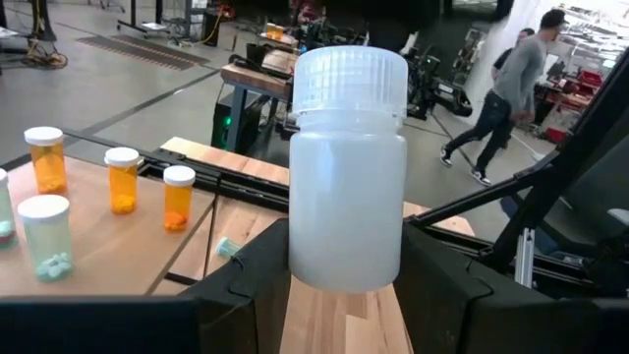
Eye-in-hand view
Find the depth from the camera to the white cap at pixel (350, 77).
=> 3.2 inches.
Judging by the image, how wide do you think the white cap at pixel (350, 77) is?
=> 0.6 inches.
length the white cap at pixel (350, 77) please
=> 1.2 inches.
